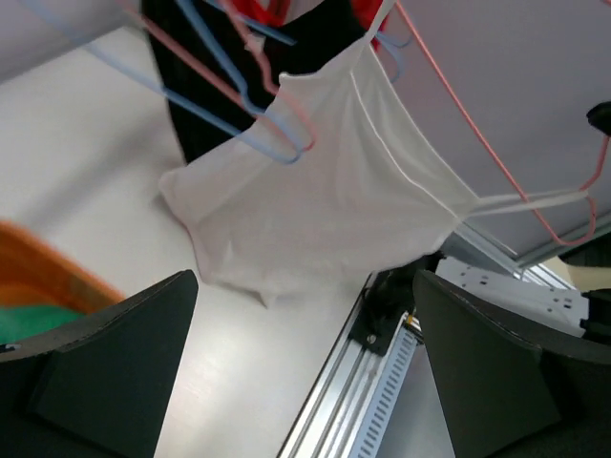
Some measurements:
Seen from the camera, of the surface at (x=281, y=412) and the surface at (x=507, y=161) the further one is the surface at (x=507, y=161).
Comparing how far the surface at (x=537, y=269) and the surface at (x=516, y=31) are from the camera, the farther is the surface at (x=537, y=269).
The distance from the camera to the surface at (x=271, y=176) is forty-four centimetres.
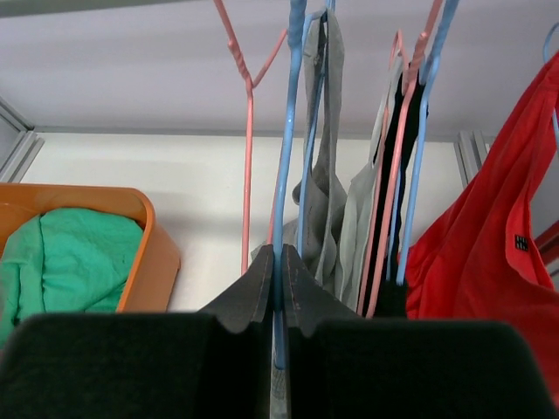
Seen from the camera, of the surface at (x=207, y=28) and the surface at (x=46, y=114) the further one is the surface at (x=46, y=114).
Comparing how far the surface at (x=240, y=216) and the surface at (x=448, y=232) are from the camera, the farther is the surface at (x=240, y=216).
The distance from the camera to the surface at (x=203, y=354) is four centimetres.
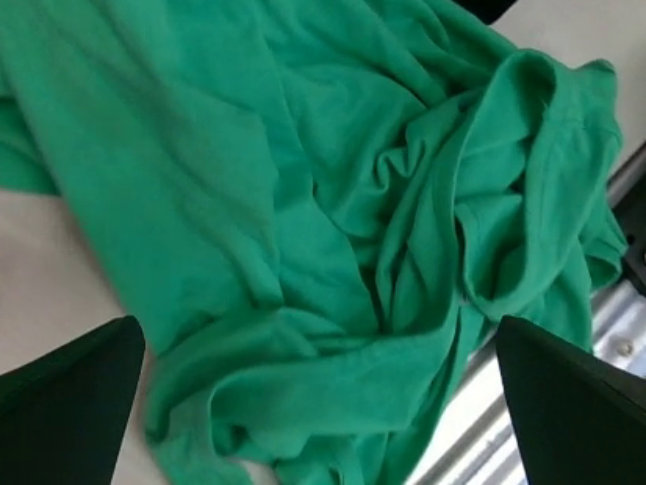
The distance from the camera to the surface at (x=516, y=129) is twenty-six centimetres.
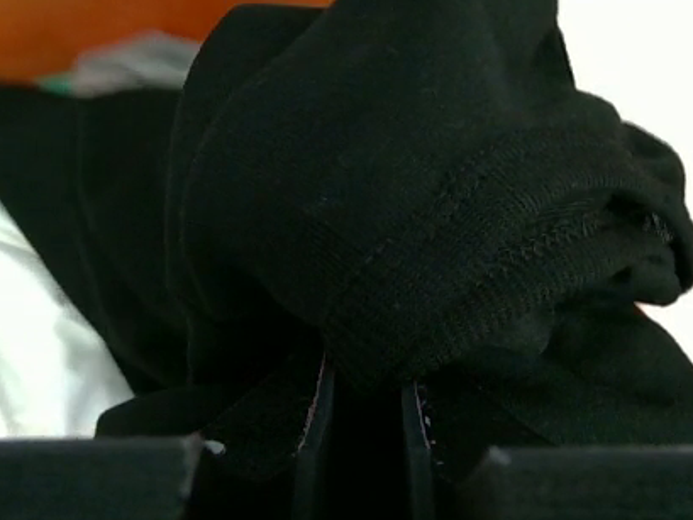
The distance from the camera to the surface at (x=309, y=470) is six centimetres.
